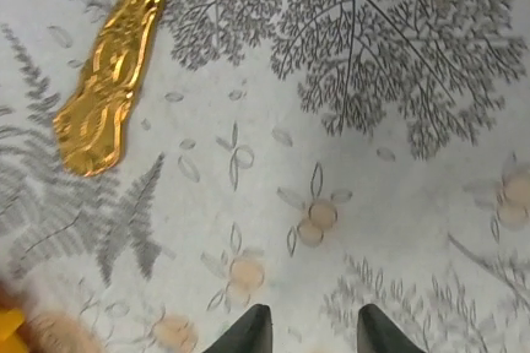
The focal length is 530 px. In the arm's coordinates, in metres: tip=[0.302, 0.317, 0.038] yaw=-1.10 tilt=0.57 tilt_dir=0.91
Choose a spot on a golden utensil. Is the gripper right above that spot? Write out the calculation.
Golden utensil: pixel (96, 109)
Going straight down, the gripper lands at: (340, 272)
Error right in the picture ≈ -0.085 m
Error up in the picture ≈ 0.052 m
Picture right, in the arm's axes = (cos(yaw), sin(yaw)) = (cos(-1.10), sin(-1.10)) = (0.454, -0.891)
Picture up, in the arm's axes = (-sin(yaw), cos(yaw)) = (0.891, 0.454)
Move = error right × picture right + error up × picture up = -0.085 × (0.454, -0.891) + 0.052 × (0.891, 0.454) = (0.008, 0.099) m
Target = tip + move = (0.302, 0.317) + (0.008, 0.099) = (0.310, 0.416) m
Length of the move = √(0.008² + 0.099²) = 0.099 m
Lined up (within 0.02 m)? 0.099 ≥ 0.02, so no
